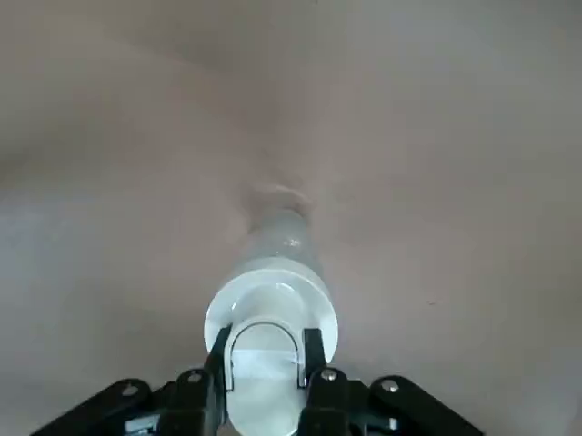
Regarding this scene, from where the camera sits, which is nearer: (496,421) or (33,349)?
(33,349)

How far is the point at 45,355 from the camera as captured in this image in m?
0.392

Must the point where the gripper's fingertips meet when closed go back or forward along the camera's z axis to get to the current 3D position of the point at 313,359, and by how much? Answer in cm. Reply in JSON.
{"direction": "back", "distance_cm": 3.2}

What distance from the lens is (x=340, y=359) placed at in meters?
0.405

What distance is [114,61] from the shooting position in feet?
1.106

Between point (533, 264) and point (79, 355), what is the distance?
1.704 feet

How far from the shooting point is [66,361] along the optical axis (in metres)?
0.394

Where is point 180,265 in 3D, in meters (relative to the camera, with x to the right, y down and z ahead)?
(-0.120, 0.050, 0.377)

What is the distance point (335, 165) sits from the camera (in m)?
0.363

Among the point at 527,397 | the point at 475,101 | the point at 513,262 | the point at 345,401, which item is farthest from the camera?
the point at 527,397

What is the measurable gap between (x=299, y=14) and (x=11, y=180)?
332mm

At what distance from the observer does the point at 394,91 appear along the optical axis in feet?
1.153

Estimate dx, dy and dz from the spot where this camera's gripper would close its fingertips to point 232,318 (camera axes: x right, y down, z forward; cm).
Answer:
(-1.9, -1.0, 0.4)

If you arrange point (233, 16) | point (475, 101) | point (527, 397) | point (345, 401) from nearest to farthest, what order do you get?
1. point (345, 401)
2. point (233, 16)
3. point (475, 101)
4. point (527, 397)

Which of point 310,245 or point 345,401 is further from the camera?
point 310,245

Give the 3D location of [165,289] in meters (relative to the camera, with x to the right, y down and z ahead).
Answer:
(-0.137, 0.076, 0.382)

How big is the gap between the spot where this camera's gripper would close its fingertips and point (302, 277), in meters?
0.032

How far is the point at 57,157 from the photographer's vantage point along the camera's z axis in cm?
35.2

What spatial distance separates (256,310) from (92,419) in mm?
64

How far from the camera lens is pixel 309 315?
0.162 metres

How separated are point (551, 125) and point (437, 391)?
0.323m

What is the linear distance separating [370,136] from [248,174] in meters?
0.130

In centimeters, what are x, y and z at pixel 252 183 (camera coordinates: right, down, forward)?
(-4.1, -3.8, 36.4)

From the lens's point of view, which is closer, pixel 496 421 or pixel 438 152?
pixel 438 152

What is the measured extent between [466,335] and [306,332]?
0.340 meters

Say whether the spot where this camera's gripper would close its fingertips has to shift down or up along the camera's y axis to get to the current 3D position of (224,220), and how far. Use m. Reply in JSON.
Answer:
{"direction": "up", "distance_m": 0.054}

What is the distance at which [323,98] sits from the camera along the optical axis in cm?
35.0
